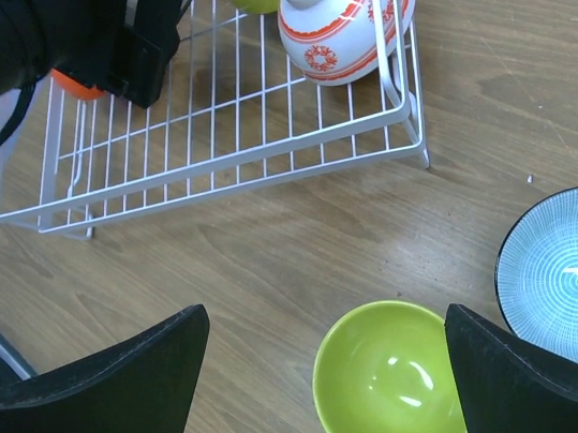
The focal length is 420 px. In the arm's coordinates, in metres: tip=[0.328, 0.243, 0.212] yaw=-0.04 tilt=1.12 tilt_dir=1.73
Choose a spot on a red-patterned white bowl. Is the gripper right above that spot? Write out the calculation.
Red-patterned white bowl: pixel (328, 34)
Spot straight below the gripper: (417, 330)
Offset right in the image ~ -0.040 m
Offset up in the image ~ 0.205 m
Image right, in the arm's axes = (cos(yaw), sin(yaw)) = (cos(-0.04), sin(-0.04)) = (0.999, -0.040)
Image up, in the arm's axes = (-sin(yaw), cos(yaw)) = (0.040, 0.999)
Move = offset right * image right + offset up * image up = -0.040 * (0.999, -0.040) + 0.205 * (0.040, 0.999) = (-0.032, 0.206) m
New position = tip + move = (0.328, 0.243) + (-0.032, 0.206) = (0.296, 0.449) m
Length of the move = sqrt((-0.032)**2 + 0.206**2) = 0.208 m
Lined up (within 0.02 m)? 0.208 >= 0.02, so no
